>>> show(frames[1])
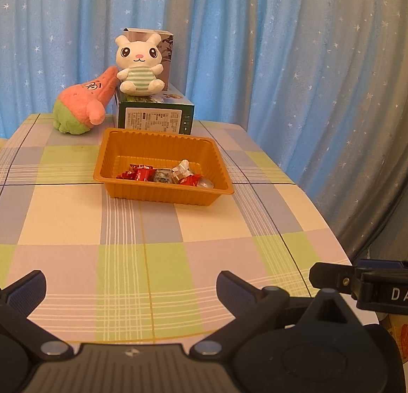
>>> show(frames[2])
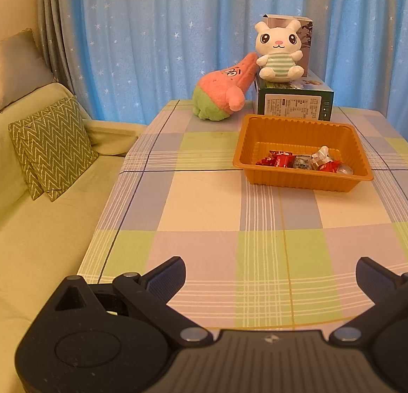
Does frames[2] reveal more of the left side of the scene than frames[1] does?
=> Yes
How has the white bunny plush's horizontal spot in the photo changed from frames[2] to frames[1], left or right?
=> Left
